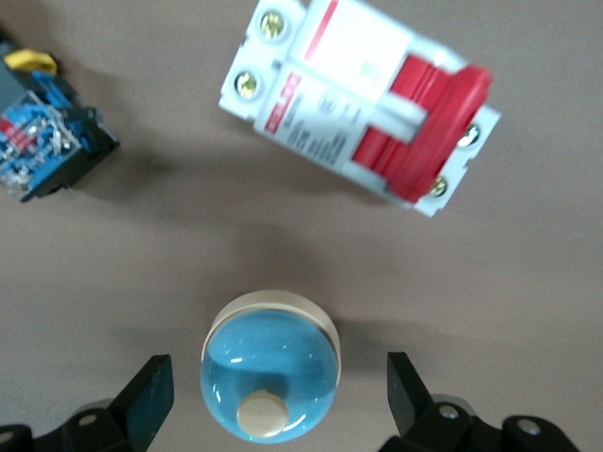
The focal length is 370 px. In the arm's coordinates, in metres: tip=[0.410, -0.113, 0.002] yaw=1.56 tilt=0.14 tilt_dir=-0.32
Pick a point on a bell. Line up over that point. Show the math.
Bell: at (270, 372)
Going straight down, the gripper lands at: (279, 360)
Error right in the image ≈ -0.001 m
Error up in the image ≈ 0.009 m, ignoring height (the point only appears below the landing spot because of the viewpoint)
Image right, in the arm's axes = (cos(yaw), sin(yaw)) = (cos(1.56), sin(1.56)) = (0.011, 1.000)
Image up, in the arm's axes = (-sin(yaw), cos(yaw)) = (-1.000, 0.011)
Move = error right × image right + error up × image up = -0.001 × (0.011, 1.000) + 0.009 × (-1.000, 0.011) = (-0.009, -0.001) m
Goal = tip + move = (0.410, -0.113) + (-0.009, -0.001) = (0.401, -0.114) m
Distance to move = √((-0.009)² + (-0.001)²) = 0.009 m
Lined up to begin with (within 0.02 m)? 0.009 < 0.02, so yes
